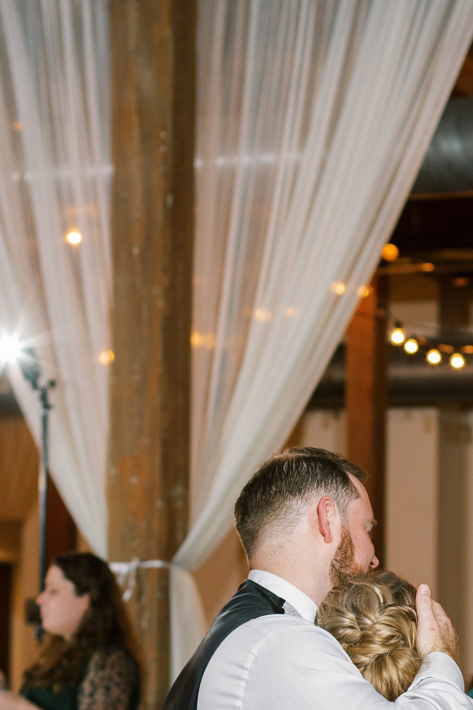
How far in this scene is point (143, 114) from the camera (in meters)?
5.12

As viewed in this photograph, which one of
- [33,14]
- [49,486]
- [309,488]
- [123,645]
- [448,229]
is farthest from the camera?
[49,486]

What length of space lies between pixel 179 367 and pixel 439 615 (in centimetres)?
304

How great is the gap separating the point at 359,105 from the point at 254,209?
0.46 m

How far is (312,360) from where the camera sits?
496 cm

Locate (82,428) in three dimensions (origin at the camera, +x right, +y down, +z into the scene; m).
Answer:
(-0.48, 0.23, 5.13)

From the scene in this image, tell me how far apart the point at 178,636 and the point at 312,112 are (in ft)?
5.43

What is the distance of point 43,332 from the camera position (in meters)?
5.26

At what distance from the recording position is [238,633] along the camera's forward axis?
2014 mm

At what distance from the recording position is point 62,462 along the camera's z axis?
17.0ft

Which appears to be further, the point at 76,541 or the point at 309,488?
the point at 76,541

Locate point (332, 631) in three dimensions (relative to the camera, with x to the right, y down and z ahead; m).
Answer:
(0.13, 0.36, 2.13)

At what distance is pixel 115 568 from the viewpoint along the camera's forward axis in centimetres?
491

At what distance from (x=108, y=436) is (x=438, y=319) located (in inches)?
309

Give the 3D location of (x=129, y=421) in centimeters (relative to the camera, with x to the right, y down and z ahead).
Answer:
(-32, 20, 499)

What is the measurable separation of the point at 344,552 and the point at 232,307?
294 centimetres

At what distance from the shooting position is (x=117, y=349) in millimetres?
5058

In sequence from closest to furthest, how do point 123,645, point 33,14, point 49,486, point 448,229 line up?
1. point 123,645
2. point 33,14
3. point 448,229
4. point 49,486

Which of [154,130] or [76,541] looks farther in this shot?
[76,541]

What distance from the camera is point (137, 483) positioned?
4.95 meters

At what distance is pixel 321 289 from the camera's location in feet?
16.3

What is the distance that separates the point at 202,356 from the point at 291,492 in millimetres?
2951
